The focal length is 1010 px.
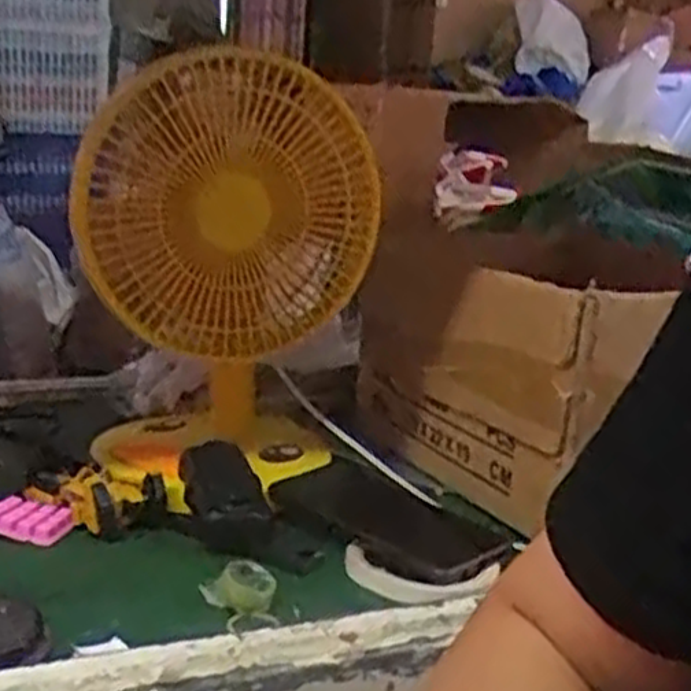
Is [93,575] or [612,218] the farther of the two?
[612,218]

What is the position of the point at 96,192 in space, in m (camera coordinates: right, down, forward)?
(-0.162, -0.099, 0.658)

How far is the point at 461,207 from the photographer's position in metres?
2.141

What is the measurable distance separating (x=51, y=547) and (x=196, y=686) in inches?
8.41

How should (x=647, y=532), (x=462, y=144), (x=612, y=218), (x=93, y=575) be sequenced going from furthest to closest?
(x=462, y=144)
(x=612, y=218)
(x=93, y=575)
(x=647, y=532)

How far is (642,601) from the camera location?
0.348 metres

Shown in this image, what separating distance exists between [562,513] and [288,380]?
0.563 meters

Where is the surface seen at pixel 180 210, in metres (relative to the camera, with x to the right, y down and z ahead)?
(-0.122, -0.099, 0.748)

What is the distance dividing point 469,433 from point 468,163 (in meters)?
1.569

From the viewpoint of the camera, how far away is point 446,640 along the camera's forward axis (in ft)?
1.826

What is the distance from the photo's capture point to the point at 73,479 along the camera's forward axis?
28.07 inches

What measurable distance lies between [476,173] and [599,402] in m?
1.660

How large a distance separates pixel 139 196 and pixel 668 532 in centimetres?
45.6

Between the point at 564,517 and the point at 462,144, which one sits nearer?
the point at 564,517

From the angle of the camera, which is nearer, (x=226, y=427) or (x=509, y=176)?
(x=226, y=427)

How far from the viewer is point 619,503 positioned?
0.362 metres

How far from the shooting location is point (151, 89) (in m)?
0.656

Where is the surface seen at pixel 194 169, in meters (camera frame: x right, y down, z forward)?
(-0.113, -0.131, 0.759)

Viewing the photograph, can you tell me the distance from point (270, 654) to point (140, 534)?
7.87 inches

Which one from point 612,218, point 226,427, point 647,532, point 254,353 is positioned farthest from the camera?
point 612,218

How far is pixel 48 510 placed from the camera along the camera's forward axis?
0.699m

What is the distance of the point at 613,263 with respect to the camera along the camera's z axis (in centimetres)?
103.7

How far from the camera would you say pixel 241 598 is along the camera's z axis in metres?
0.589
